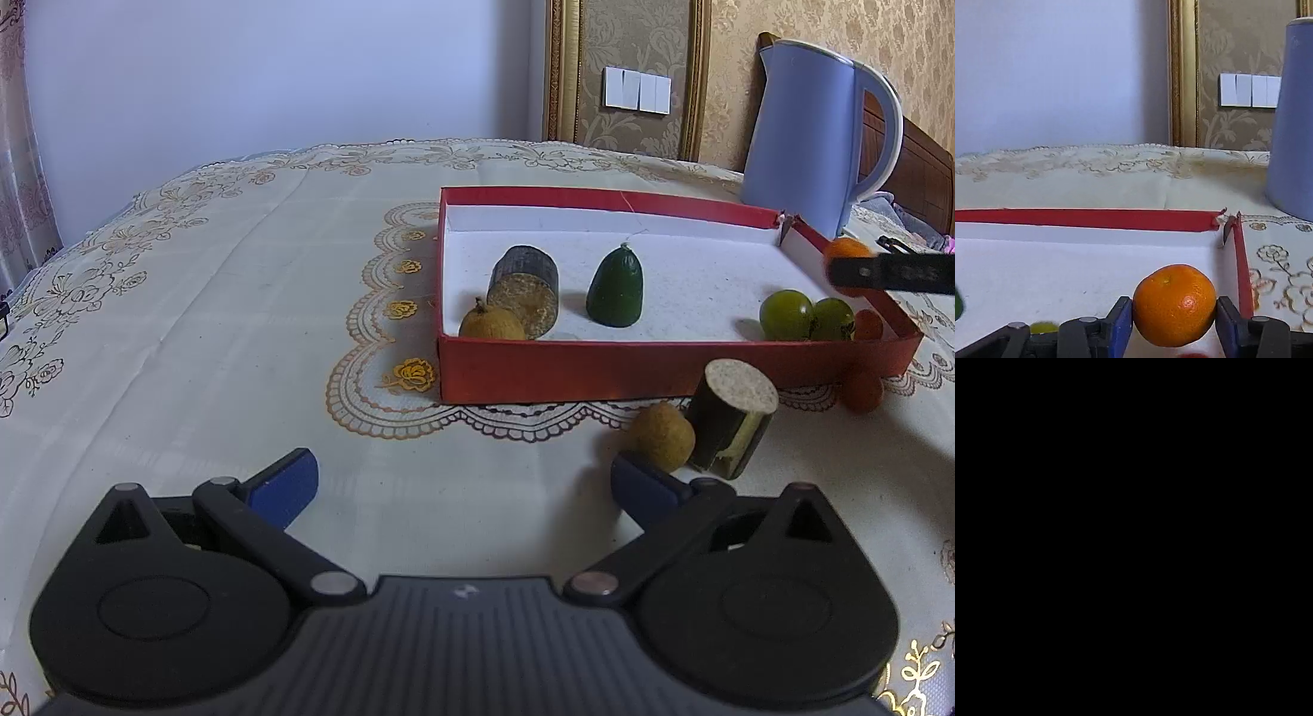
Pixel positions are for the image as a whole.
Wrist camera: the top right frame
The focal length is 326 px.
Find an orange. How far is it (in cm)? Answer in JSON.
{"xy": [1174, 305], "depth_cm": 12.3}
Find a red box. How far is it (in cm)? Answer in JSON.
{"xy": [1073, 219], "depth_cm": 29.0}
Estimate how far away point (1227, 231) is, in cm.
27.4
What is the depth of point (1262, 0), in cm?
68.0
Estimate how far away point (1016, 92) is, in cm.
82.2
